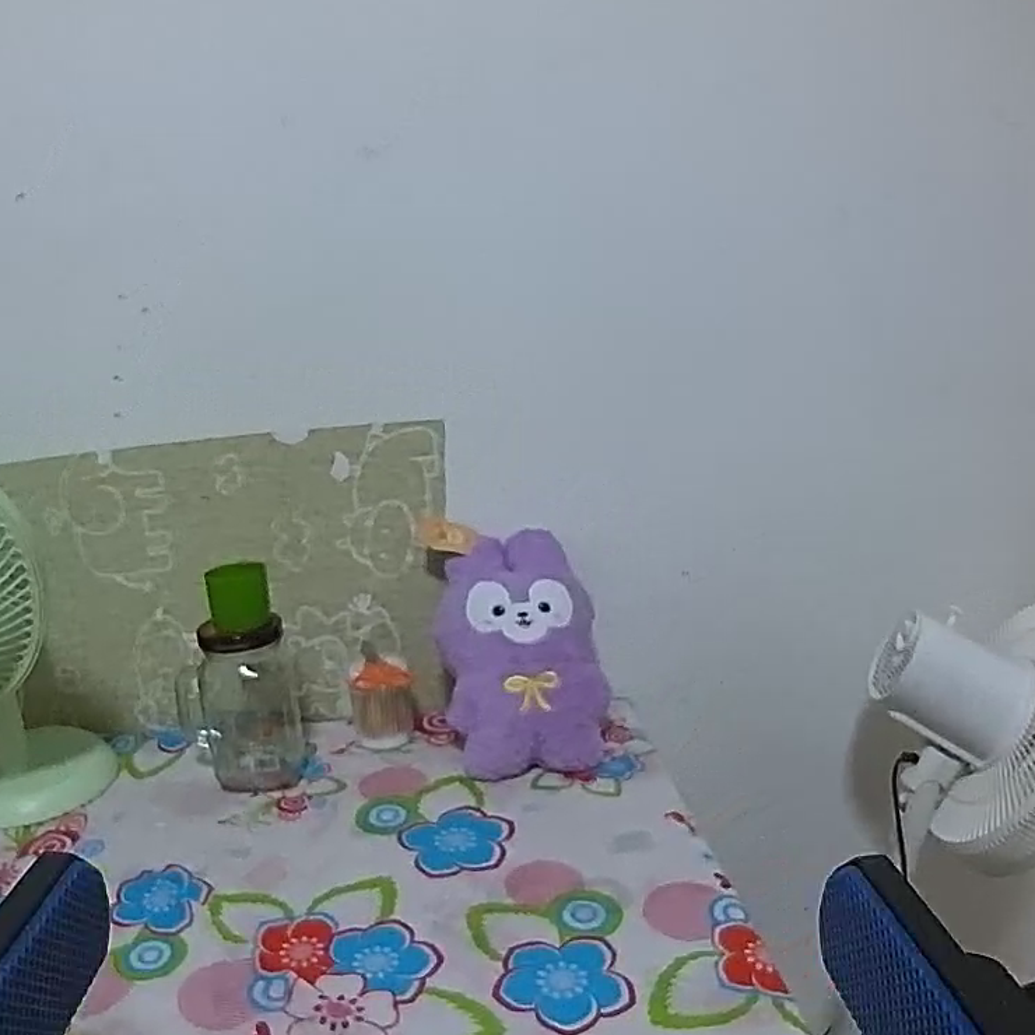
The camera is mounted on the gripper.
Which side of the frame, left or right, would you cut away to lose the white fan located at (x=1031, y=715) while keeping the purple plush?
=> Right
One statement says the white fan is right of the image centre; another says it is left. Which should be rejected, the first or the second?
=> The second
